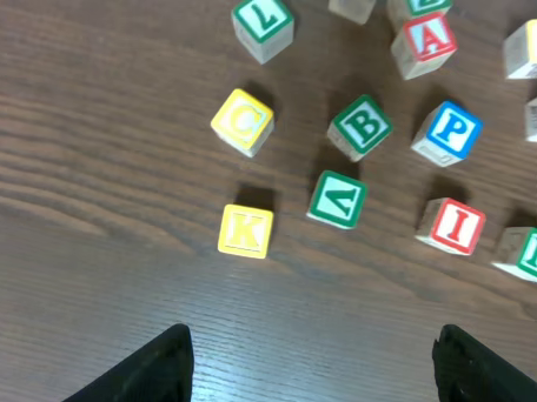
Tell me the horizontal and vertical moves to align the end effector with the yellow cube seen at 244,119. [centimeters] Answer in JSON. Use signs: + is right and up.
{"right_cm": -4.2, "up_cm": 1.9}
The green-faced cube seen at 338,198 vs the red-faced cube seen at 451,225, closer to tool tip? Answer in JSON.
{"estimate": "green-faced cube"}
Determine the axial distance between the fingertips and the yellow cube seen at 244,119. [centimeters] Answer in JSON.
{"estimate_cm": 17.2}
